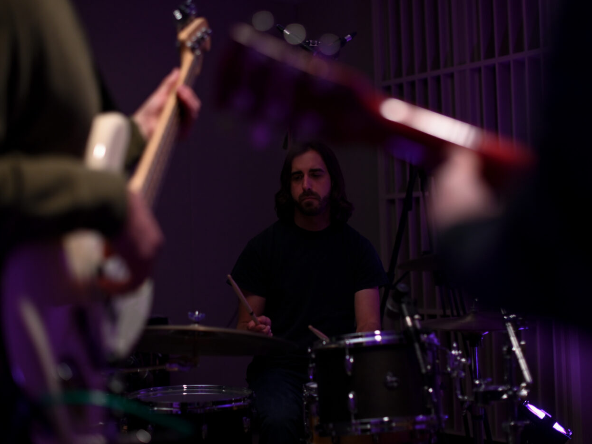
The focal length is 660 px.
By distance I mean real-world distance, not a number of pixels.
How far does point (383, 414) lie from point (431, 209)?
6.07ft

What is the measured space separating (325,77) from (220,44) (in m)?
4.29

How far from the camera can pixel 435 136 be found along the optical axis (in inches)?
36.2

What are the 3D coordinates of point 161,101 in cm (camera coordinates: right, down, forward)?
(-26, -24, 130)

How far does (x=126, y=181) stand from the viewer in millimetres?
864

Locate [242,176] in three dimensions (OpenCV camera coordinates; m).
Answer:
(-0.42, -0.36, 5.25)

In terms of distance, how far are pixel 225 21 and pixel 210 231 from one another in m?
1.67

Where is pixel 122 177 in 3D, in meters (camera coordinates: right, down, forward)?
(-0.22, -0.06, 0.83)

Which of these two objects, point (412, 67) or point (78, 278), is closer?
point (78, 278)

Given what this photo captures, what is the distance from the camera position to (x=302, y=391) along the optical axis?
3.02 meters

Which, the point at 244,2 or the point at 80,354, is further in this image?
the point at 244,2

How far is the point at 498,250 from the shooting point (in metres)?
0.90

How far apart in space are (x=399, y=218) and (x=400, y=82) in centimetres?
97

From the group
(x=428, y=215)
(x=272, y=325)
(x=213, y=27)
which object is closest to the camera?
(x=272, y=325)

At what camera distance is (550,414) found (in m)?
3.77

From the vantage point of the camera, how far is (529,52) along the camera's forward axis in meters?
4.02

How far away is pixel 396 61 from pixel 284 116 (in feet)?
13.5

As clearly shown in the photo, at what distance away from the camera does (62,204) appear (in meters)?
0.76

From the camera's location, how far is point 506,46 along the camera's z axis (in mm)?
4265

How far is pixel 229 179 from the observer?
17.0 ft

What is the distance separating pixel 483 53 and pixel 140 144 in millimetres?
3567

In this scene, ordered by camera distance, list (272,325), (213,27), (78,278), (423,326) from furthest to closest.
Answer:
(213,27), (272,325), (423,326), (78,278)
